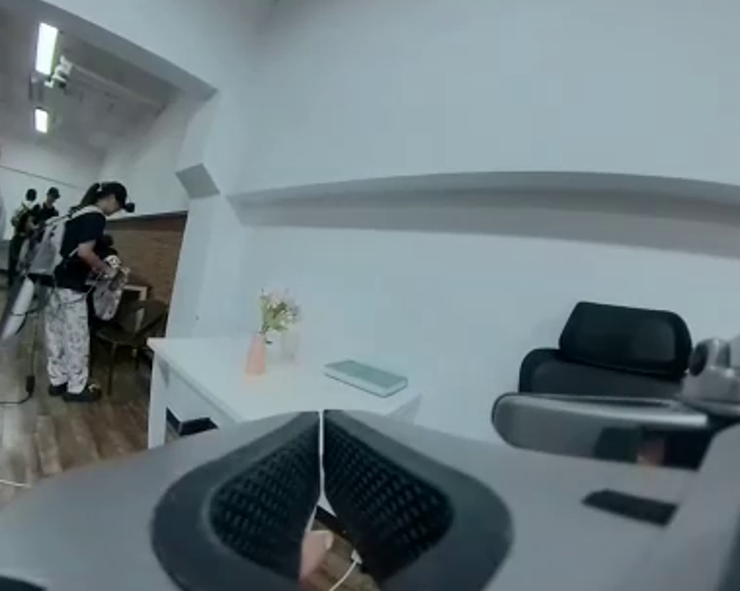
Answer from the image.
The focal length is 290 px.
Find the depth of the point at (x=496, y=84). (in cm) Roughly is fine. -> 81 centimetres.
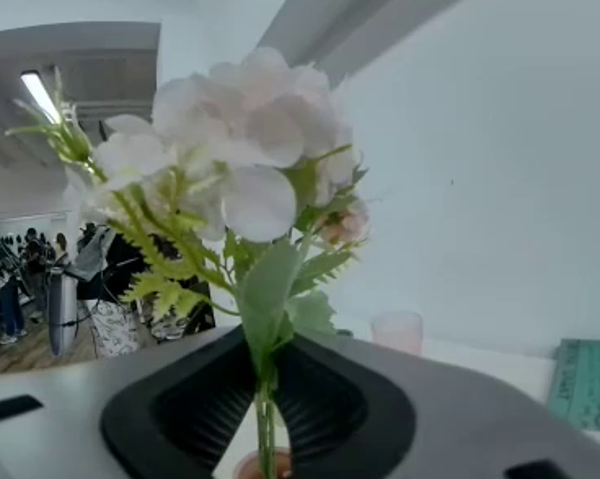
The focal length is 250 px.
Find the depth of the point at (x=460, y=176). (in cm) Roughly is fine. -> 38 centimetres.
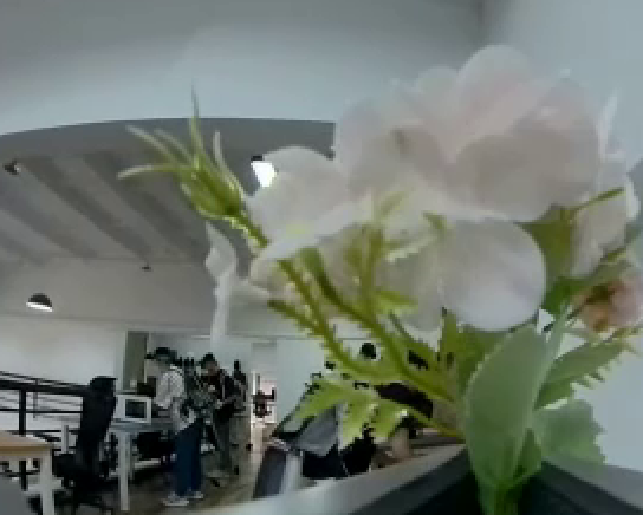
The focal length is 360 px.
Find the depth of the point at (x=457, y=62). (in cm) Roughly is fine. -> 155 centimetres.
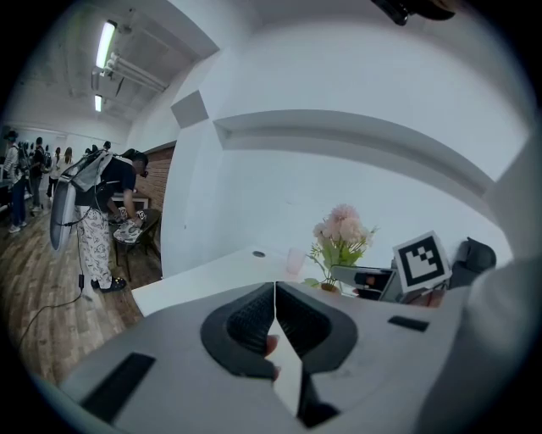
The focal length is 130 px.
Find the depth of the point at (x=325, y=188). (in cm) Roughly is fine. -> 60 centimetres.
